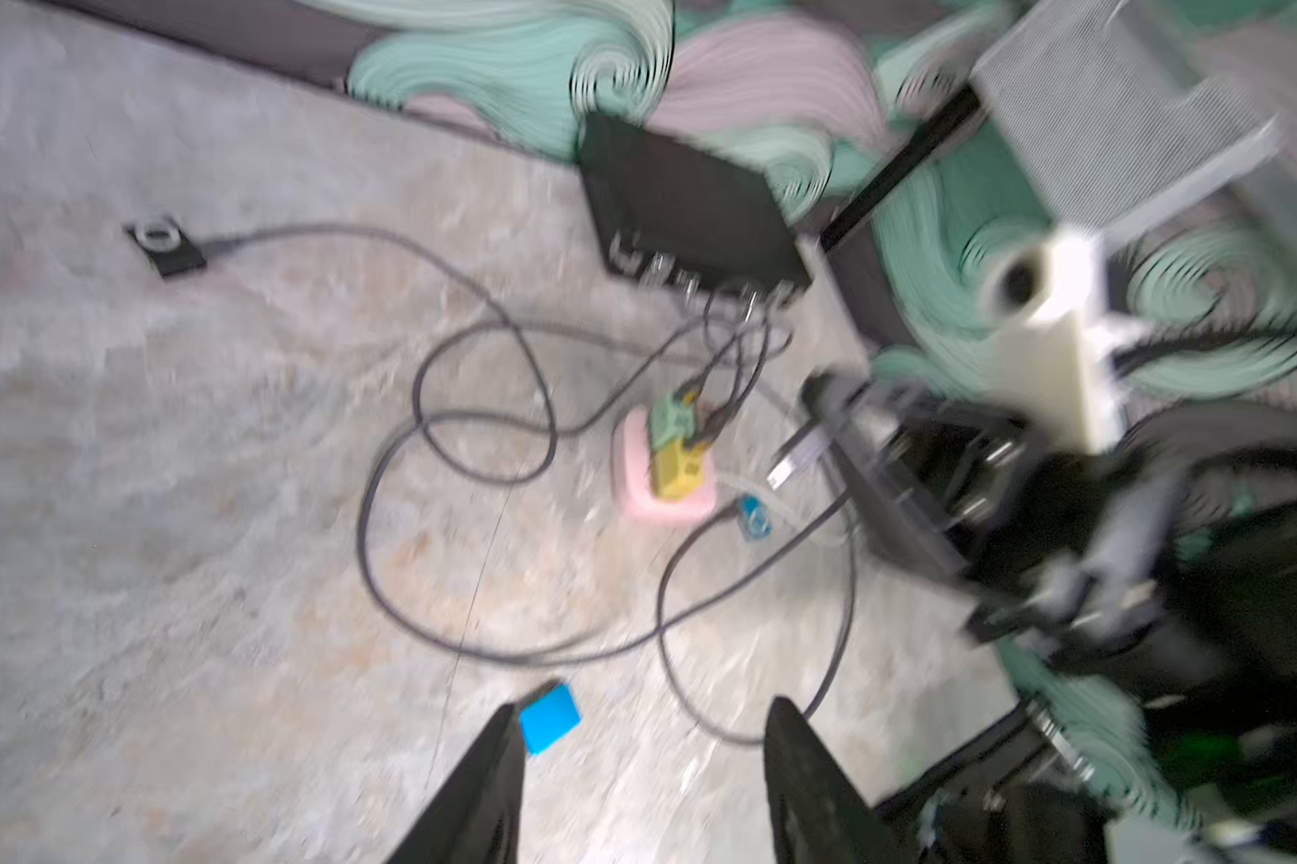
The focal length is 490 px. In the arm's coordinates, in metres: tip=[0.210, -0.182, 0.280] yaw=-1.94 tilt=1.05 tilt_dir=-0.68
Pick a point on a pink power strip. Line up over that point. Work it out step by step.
Pink power strip: at (632, 479)
Where the gripper would land: (438, 723)
Error right in the image ≈ 0.125 m
Error up in the image ≈ 0.176 m
Image right, in the arm's axes = (cos(yaw), sin(yaw)) = (cos(-1.94), sin(-1.94)) = (-0.361, -0.933)
Image up, in the arm's axes = (-sin(yaw), cos(yaw)) = (0.933, -0.361)
Move = error right × image right + error up × image up = 0.125 × (-0.361, -0.933) + 0.176 × (0.933, -0.361) = (0.119, -0.180) m
Goal = tip + move = (0.210, -0.182) + (0.119, -0.180) = (0.329, -0.362) m
Distance to move = √(0.119² + (-0.180)²) = 0.216 m
Lined up before moving (within 0.02 m)? 0.216 ≥ 0.02, so no
